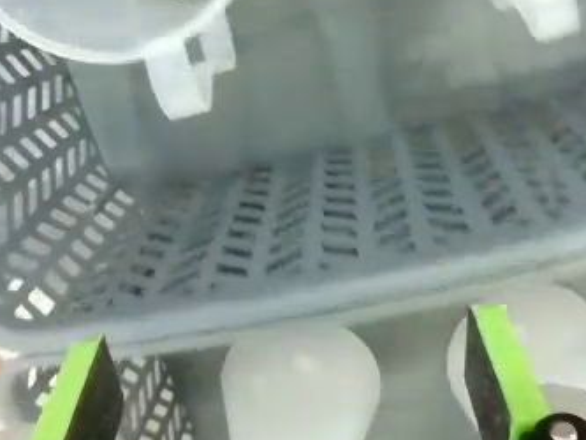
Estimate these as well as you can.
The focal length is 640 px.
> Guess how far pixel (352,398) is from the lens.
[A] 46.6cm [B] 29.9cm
B
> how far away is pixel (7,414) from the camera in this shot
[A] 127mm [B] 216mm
B
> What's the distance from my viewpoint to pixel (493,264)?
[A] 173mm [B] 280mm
A
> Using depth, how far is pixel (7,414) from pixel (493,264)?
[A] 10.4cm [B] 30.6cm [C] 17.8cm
C
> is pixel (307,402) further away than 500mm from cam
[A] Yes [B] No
B
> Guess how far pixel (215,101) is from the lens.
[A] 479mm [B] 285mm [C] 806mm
B
